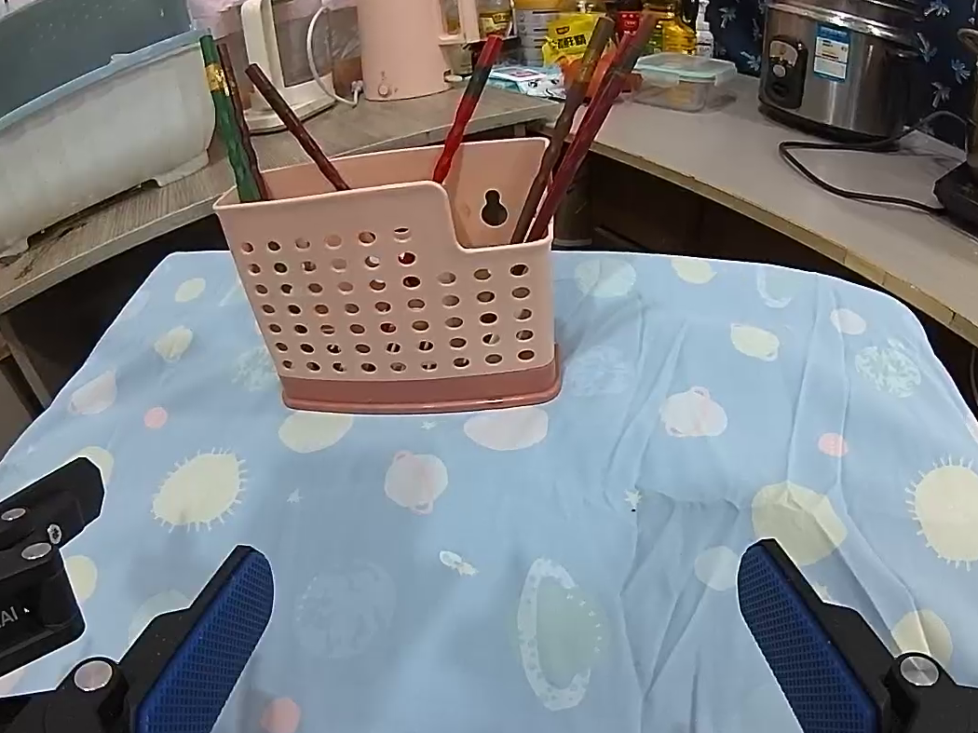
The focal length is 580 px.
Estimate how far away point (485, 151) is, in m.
0.311
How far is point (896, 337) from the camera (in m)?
0.357
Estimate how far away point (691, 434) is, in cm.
31.8
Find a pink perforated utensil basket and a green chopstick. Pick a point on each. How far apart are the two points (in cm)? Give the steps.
Pink perforated utensil basket: at (381, 292), depth ≈ 30.5 cm
Green chopstick: at (225, 103), depth ≈ 29.2 cm
Gap across the image ≈ 16.1 cm
Depth gap = 30.5 - 29.2 = 1.3 cm
Straight-line distance = √(gap across the image² + depth gap²) = √(16.1² + 1.3²) = 16.2 cm
